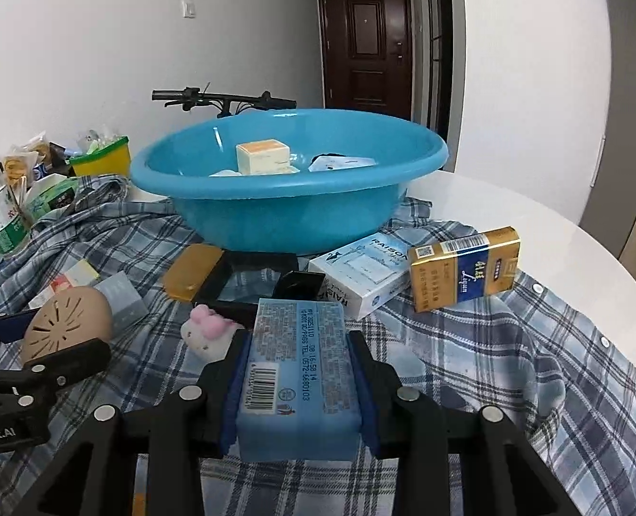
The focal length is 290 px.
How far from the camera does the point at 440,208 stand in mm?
362

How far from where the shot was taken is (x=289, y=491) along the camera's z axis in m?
0.12

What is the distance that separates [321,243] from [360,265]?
0.04 m

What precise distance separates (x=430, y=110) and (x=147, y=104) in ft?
8.90

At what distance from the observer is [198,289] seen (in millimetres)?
224

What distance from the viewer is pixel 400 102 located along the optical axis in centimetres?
351.0

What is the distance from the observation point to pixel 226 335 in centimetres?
18.0

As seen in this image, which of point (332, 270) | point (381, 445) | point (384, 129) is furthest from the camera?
point (384, 129)

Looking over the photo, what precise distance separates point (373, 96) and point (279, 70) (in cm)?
193.4

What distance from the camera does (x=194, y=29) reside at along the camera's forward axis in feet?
3.27

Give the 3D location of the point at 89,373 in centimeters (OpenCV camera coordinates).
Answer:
(-11.4, 5.9, 10.6)

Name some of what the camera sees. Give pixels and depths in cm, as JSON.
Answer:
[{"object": "white Raison box", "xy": [363, 273], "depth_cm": 21.5}, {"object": "round white desk", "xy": [535, 211], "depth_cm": 36.9}, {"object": "light blue tissue pack", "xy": [299, 363], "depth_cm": 10.4}, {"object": "gold cigarette pack", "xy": [464, 268], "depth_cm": 19.1}, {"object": "blue plastic basin", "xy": [287, 211], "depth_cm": 20.9}, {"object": "blue plaid shirt", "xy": [464, 373], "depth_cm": 17.5}]

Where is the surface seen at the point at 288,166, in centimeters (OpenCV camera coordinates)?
(-3.9, -12.7, 39.3)

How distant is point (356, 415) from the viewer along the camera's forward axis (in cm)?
8.4

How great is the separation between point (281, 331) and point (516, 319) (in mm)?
176

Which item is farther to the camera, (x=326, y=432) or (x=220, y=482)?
(x=220, y=482)

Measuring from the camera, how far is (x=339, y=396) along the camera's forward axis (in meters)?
0.09

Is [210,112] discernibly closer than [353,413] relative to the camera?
No
